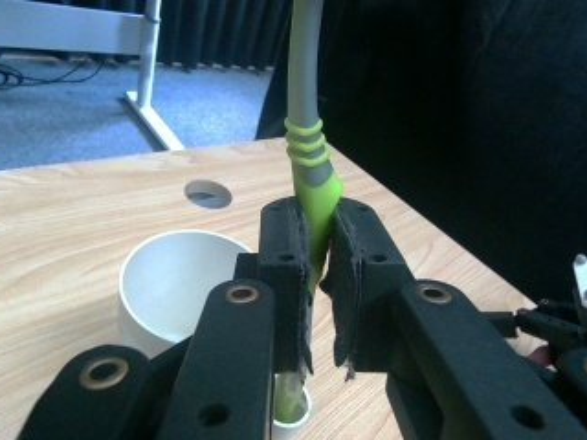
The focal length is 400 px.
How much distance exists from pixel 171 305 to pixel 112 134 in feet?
5.029

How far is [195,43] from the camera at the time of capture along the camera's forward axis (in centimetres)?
229.9

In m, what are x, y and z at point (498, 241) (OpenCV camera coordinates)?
(0.566, 0.058, 1.125)

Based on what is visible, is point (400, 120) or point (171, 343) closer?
point (171, 343)

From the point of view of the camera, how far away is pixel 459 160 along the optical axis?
3.807ft

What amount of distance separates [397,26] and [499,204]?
1.984ft

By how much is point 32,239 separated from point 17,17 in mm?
1446

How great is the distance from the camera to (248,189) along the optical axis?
44.5cm

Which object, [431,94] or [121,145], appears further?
[121,145]

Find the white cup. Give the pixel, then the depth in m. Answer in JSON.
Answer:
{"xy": [164, 283], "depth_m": 0.226}

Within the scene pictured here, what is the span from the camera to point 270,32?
2.593 m

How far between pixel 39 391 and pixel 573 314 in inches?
15.24

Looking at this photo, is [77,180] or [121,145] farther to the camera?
[121,145]

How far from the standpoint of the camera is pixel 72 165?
1.252ft

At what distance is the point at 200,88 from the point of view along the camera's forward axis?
7.220 ft

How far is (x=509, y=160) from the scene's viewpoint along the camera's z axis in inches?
42.40

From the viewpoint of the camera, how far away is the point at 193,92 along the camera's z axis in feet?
6.982

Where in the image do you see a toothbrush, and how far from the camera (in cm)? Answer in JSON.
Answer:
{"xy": [309, 138], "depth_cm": 9.3}

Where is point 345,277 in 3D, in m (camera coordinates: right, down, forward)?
(0.011, 0.012, 0.087)
